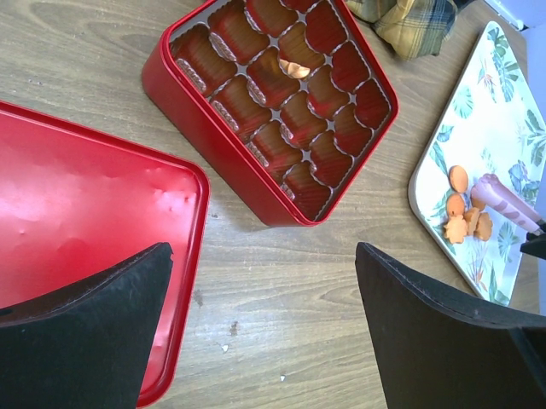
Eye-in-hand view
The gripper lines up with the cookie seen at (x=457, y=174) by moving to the right.
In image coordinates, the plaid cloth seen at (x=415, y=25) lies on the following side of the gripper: right.
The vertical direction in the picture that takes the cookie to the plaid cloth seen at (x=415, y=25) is up.
